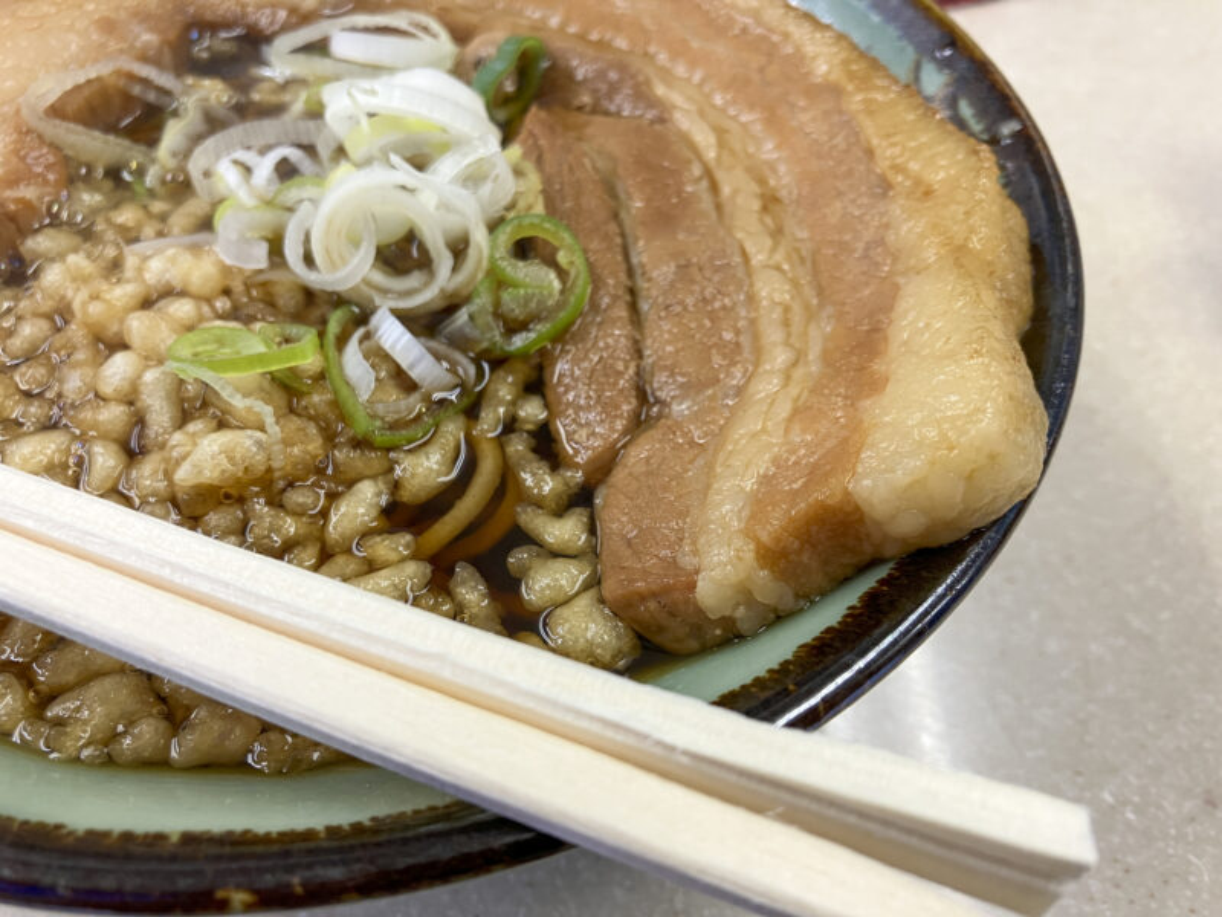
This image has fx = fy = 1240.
**Please tell me the depth of the braised pork belly slice at [672, 376] as seen from the camera. Give it in meters. Number only.**
0.163

**Let me know the depth of the spot at pixel [623, 307]. Give it in meters. Number only.**
0.170

**Range to the spot at pixel [318, 306]? Give it in meters. Number only.**
0.175

